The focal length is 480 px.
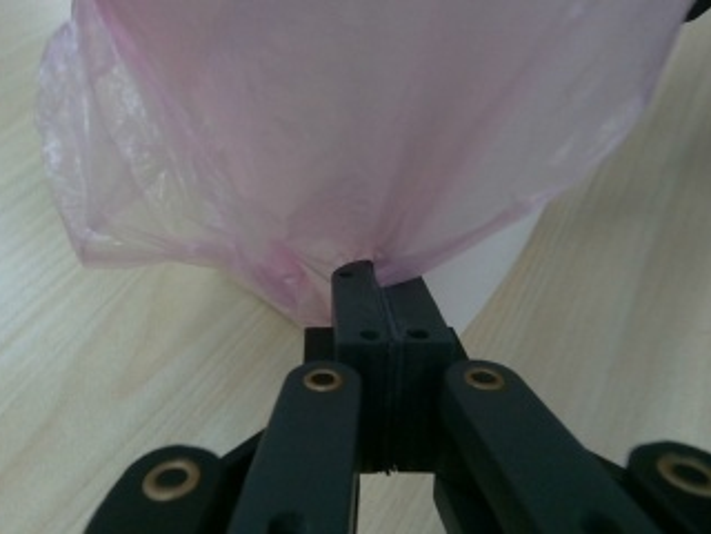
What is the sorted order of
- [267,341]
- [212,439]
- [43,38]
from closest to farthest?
[212,439] < [267,341] < [43,38]

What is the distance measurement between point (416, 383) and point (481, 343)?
0.098m

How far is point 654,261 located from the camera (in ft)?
0.635

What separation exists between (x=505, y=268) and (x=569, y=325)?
0.031m

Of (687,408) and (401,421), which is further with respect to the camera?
(687,408)

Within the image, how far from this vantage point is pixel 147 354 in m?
0.166

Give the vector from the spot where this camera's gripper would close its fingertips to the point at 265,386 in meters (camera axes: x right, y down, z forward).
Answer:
(-0.035, 0.034, 0.047)

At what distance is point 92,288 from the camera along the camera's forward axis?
183 millimetres

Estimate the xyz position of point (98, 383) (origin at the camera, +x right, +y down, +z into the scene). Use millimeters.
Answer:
(-88, 40, 159)

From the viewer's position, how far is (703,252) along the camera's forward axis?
19.7 cm

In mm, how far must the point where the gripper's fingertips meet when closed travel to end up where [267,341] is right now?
71

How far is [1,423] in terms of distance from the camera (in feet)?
0.491

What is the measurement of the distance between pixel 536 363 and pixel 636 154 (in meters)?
0.131

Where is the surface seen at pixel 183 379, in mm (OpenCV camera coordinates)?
(-59, 38, 161)

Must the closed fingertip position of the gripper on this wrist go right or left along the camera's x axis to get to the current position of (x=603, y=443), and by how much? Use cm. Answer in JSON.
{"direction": "right", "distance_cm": 7.0}

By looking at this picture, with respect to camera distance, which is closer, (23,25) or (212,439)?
(212,439)

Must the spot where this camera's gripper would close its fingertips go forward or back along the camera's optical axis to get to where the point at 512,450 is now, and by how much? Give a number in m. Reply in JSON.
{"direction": "back", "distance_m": 0.055}

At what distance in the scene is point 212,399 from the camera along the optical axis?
6.18 inches

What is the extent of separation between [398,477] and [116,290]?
125 millimetres

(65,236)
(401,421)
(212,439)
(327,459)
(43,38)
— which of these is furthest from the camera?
(43,38)

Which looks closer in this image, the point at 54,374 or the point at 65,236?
the point at 54,374

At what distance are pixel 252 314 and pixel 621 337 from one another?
0.431ft

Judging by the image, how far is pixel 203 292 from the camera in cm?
18.3

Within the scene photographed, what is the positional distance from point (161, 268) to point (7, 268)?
64 mm

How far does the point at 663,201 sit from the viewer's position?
8.44 inches

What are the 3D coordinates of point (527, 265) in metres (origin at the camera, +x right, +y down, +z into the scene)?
(0.067, 0.000, 0.191)

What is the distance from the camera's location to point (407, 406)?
79 mm
